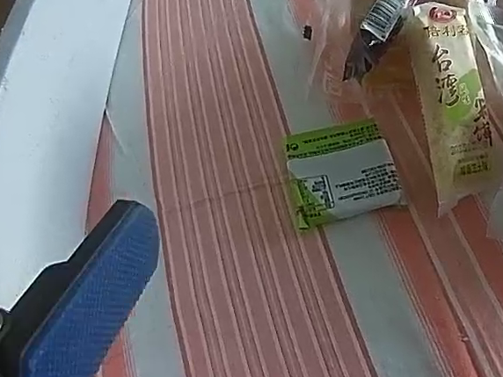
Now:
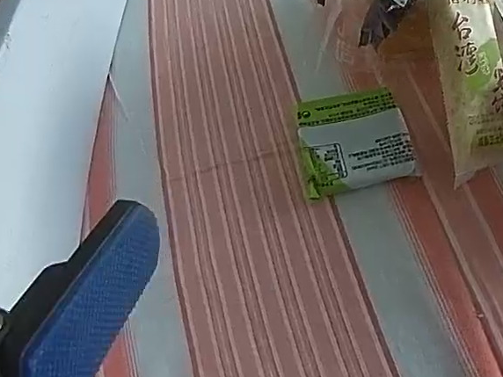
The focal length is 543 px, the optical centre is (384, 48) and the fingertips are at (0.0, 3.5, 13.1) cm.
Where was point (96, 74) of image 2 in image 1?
[93, 110]
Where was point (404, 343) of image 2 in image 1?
[391, 368]
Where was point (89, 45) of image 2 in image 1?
[85, 81]
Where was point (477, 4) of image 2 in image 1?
[457, 36]
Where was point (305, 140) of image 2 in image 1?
[294, 172]
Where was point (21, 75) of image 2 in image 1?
[21, 111]
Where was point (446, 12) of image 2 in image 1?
[426, 45]
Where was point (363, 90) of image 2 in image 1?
[350, 122]
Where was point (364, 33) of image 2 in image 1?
[347, 68]
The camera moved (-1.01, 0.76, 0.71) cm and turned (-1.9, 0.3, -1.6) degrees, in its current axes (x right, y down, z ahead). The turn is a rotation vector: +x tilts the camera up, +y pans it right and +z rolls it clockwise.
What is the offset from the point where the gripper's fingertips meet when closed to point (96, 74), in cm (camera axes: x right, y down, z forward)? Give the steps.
Same point in image 1: (93, 110)
Lens distortion: too large to triangulate
Estimated depth: about 28.6 cm
Right of the camera: about -16.9 cm
Down from the camera: about 1.5 cm
Offset = (right, down, depth) - fingertips = (-16.9, 1.5, 28.6) - (0.0, 3.5, 13.1) = (-16.9, -2.0, 15.5) cm
Between the fingers? no
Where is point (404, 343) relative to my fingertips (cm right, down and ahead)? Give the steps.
Same point in image 1: (391, 368)
Lens distortion: too large to triangulate
Estimated depth: about 20.2 cm
Right of the camera: about 0.8 cm
Down from the camera: about 12.3 cm
Offset = (right, down, depth) - fingertips = (0.8, 12.3, 20.2) - (0.0, 3.5, 13.1) = (0.8, 8.8, 7.1) cm
Between the fingers? no
